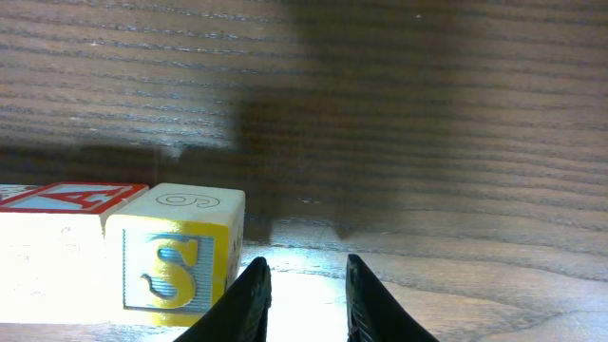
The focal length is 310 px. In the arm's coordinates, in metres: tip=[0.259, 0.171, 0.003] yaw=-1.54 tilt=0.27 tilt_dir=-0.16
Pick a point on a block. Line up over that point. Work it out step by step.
Block: at (53, 218)
Where the gripper would land: (298, 260)
Error right in the image ≈ -0.061 m
Error up in the image ≈ 0.026 m
Image right, in the arm's axes = (cos(yaw), sin(yaw)) = (cos(-1.54), sin(-1.54)) = (0.031, -1.000)
Image up, in the arm's axes = (-sin(yaw), cos(yaw)) = (1.000, 0.031)
Move = error right * image right + error up * image up = -0.061 * (0.031, -1.000) + 0.026 * (1.000, 0.031) = (0.024, 0.062) m
Target = tip + move = (0.259, 0.171) + (0.024, 0.062) = (0.283, 0.233) m
Length of the move = sqrt(0.024^2 + 0.062^2) = 0.066 m
Lined up already (within 0.02 m)? 0.066 >= 0.02, so no
